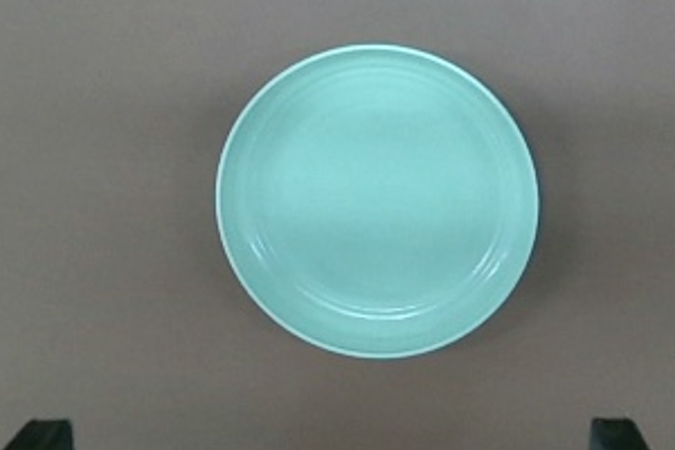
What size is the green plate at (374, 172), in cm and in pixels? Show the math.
Actual span: about 19.6 cm
Edges: (217, 201), (536, 201)
Span in pixels = 536 - 217 = 319 px
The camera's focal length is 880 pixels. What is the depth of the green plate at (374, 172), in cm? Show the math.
Depth = focal length * actual span / span in pixels = 880 * 19.6 / 319 = 54.1 cm
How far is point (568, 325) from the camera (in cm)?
56.1
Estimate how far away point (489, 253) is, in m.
0.545
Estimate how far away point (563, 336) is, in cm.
56.2
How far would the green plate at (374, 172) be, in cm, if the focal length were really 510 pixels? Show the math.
Depth = focal length * actual span / span in pixels = 510 * 19.6 / 319 = 31.3 cm
